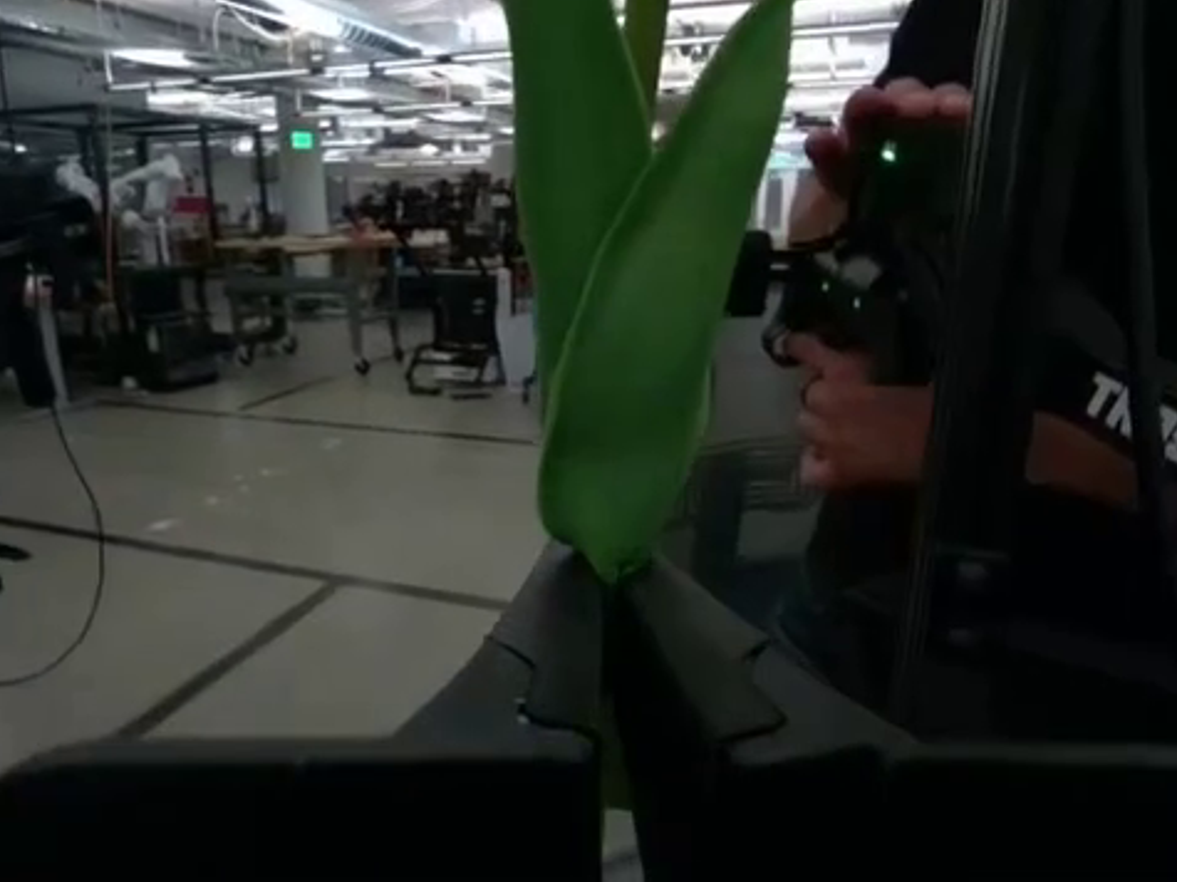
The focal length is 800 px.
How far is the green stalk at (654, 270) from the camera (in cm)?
9.1
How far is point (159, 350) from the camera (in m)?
5.251
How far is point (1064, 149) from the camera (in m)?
0.204
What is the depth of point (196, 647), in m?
2.330
